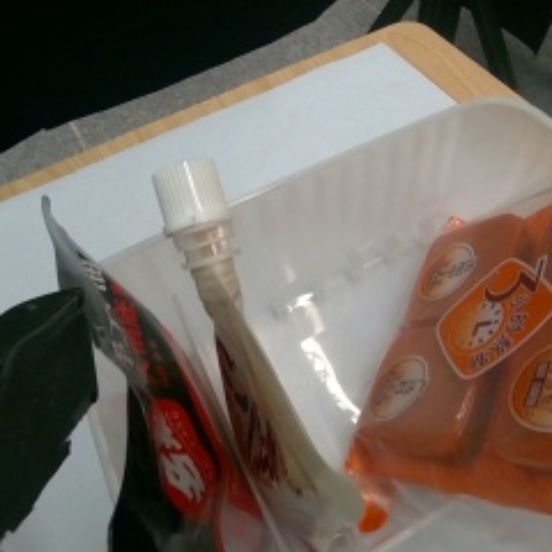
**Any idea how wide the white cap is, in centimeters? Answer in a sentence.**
To grasp the white cap, the gripper must open about 1.6 cm.

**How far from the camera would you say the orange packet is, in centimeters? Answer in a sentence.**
In camera coordinates, the orange packet has a depth of 17.5 cm.

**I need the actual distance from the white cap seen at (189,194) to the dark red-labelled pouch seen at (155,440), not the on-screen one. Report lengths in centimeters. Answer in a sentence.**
The direct distance between the white cap and the dark red-labelled pouch works out to 6.3 cm.

